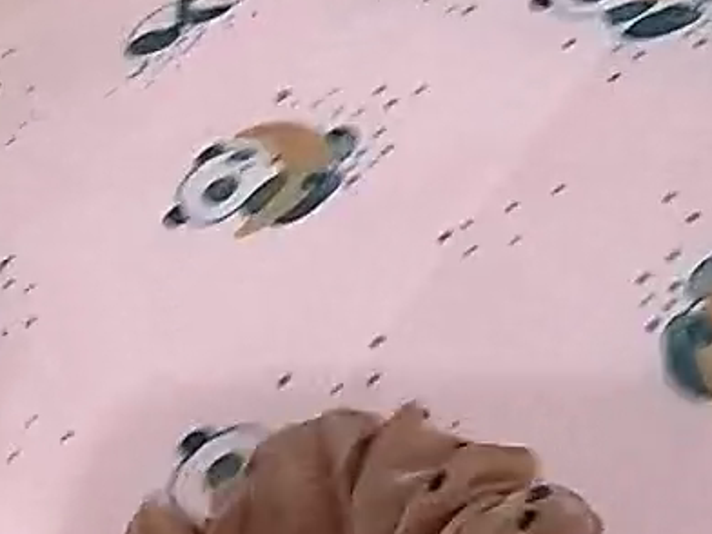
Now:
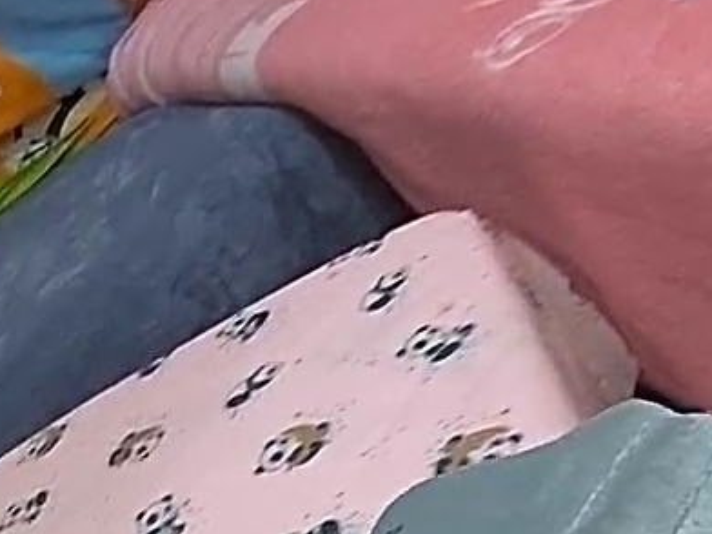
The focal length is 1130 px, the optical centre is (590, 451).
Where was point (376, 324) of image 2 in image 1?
out of view
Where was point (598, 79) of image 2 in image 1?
out of view
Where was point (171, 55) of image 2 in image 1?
out of view
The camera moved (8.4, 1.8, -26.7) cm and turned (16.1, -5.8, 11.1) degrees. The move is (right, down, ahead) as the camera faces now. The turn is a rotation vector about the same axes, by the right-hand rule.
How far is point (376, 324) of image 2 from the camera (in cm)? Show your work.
In image 1: out of view, so can't triangulate
Depth by eye ≈ 51.9 cm
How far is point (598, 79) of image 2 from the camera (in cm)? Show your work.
In image 1: out of view, so can't triangulate
Depth by eye ≈ 52.6 cm
